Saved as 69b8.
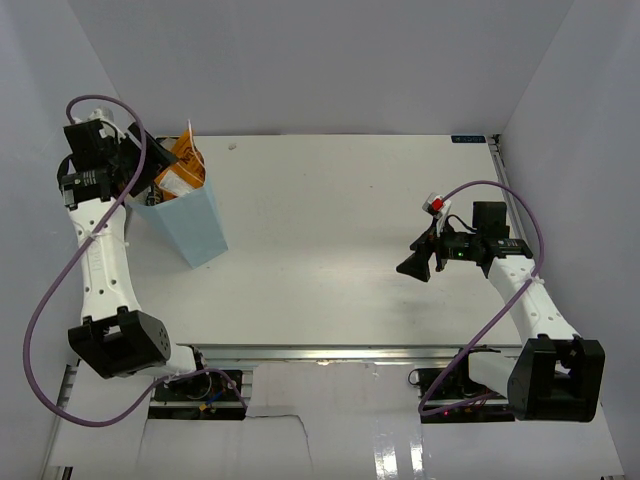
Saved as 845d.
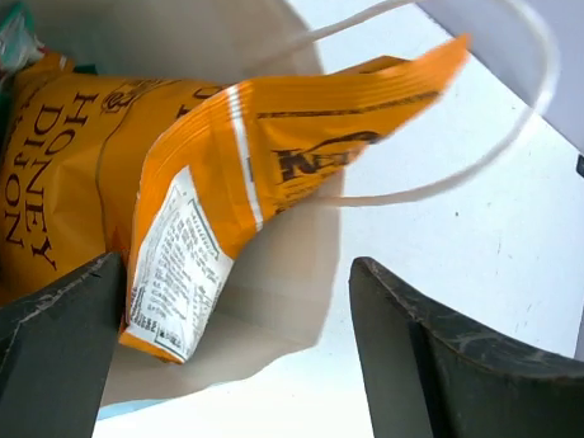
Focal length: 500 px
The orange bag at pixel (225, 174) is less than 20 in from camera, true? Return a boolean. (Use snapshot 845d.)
True
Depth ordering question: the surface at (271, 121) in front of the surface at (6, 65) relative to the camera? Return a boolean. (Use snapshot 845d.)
True
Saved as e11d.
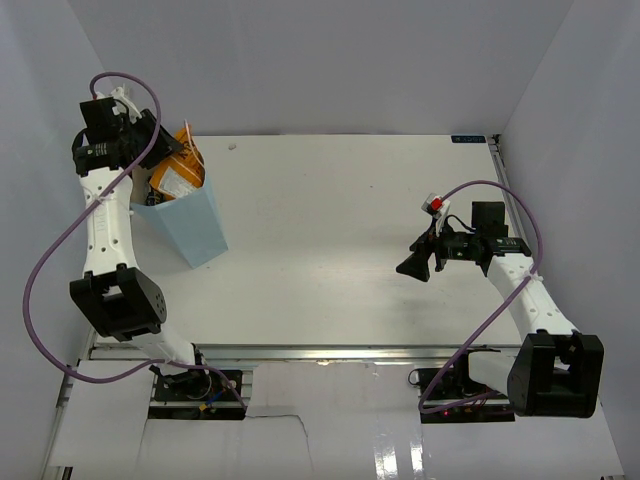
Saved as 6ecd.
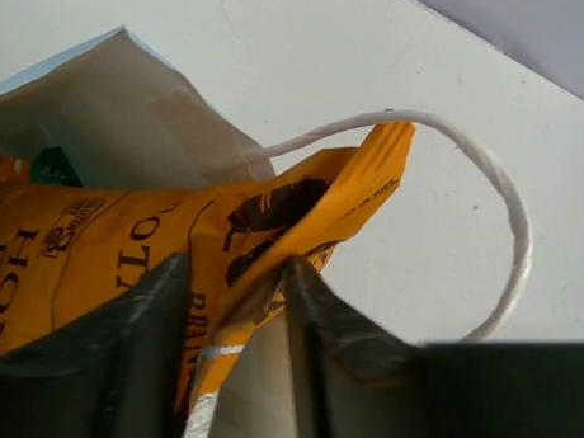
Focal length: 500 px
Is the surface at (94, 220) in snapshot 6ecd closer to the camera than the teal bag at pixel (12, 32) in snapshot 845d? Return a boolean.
True
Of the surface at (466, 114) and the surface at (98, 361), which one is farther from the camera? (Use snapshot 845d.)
surface at (466, 114)
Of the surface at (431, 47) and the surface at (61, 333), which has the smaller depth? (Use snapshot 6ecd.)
surface at (61, 333)
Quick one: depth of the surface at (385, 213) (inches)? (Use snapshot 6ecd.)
22.7
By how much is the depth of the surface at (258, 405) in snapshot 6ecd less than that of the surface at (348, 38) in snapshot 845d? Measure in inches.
13.6
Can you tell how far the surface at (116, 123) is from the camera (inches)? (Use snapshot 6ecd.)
9.6
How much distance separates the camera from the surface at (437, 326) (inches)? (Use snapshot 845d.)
3.7
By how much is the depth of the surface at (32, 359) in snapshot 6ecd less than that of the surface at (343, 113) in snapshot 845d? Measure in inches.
4.1
